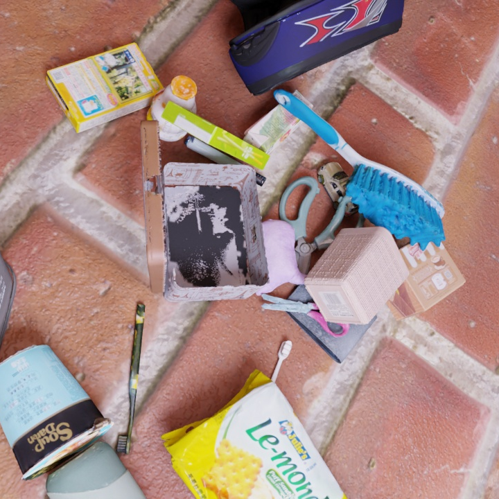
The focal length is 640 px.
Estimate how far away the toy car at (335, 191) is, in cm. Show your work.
Edge pixels: (324, 163), (355, 213)
Real size across the line of sight ~ 8.9 cm
Size in the image = sqrt((355 - 324)**2 + (213 - 163)**2) = 59 px
Distance from the camera = focal length * real size / size in the image = 640 * 8.9 / 59 = 96.5 cm
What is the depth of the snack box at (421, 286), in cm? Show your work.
Edge pixels: (387, 304), (454, 262)
Real size across the line of sight ~ 11.9 cm
Size in the image = sqrt((454 - 387)**2 + (304 - 262)**2) = 79 px
Distance from the camera = focal length * real size / size in the image = 640 * 11.9 / 79 = 96.4 cm
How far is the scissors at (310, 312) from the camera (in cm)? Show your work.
Edge pixels: (261, 294), (348, 330)
Real size across the line of sight ~ 13.3 cm
Size in the image = sqrt((348 - 261)**2 + (330 - 294)**2) = 94 px
Distance from the camera = focal length * real size / size in the image = 640 * 13.3 / 94 = 90.6 cm
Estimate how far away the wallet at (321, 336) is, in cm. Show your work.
Edge pixels: (293, 289), (359, 340)
Real size across the line of sight ~ 12.1 cm
Size in the image = sqrt((359 - 293)**2 + (340 - 289)**2) = 83 px
Distance from the camera = focal length * real size / size in the image = 640 * 12.1 / 83 = 93.3 cm
